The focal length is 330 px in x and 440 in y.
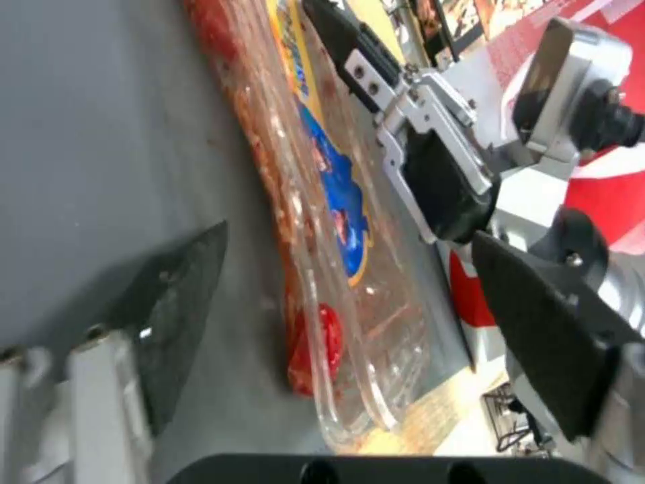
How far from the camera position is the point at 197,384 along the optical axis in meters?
0.112

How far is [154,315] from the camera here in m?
0.080

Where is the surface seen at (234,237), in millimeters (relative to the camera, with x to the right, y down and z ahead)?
(-39, -2, 146)

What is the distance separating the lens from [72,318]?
0.289ft

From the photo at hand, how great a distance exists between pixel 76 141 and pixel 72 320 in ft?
0.144

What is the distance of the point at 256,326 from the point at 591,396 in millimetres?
112

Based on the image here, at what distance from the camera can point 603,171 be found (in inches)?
11.05

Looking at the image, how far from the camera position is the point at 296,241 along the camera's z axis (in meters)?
0.132

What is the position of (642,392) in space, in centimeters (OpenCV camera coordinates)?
(6.6, 2.3, 6.6)

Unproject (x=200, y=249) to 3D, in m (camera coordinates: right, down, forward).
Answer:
(-0.039, 0.001, 0.106)

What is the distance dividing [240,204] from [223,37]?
0.189ft

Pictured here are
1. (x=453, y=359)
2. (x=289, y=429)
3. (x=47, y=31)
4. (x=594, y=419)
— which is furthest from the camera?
(x=453, y=359)

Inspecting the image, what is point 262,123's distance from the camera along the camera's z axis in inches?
5.59

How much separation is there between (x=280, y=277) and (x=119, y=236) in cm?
7.4

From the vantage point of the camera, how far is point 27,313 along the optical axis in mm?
81

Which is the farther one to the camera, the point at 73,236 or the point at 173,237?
the point at 173,237

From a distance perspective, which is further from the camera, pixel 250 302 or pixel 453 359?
pixel 453 359

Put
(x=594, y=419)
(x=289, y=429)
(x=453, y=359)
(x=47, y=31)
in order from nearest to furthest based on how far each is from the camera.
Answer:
(x=594, y=419) → (x=47, y=31) → (x=289, y=429) → (x=453, y=359)

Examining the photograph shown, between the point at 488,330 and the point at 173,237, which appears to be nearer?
the point at 173,237

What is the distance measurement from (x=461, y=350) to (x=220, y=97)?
0.324 m

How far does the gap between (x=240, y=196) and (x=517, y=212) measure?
0.144 meters

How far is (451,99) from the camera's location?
0.188 m

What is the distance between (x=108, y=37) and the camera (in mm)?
123
